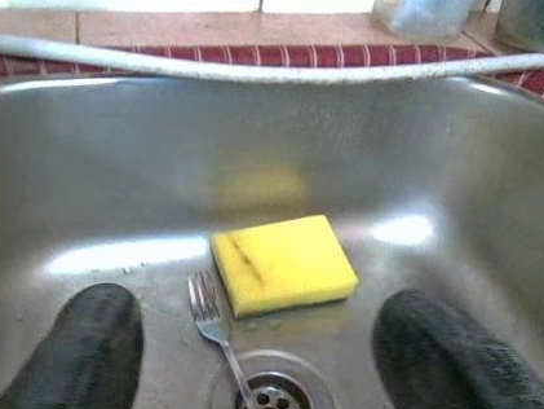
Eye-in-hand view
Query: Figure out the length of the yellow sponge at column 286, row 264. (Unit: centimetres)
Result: around 9.5 cm
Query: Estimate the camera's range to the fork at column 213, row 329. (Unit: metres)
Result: I'd say 0.367 m.
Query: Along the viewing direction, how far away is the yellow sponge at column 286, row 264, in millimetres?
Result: About 381 mm from the camera.
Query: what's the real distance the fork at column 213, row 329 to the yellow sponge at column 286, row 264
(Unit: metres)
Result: Around 0.071 m, point to point.
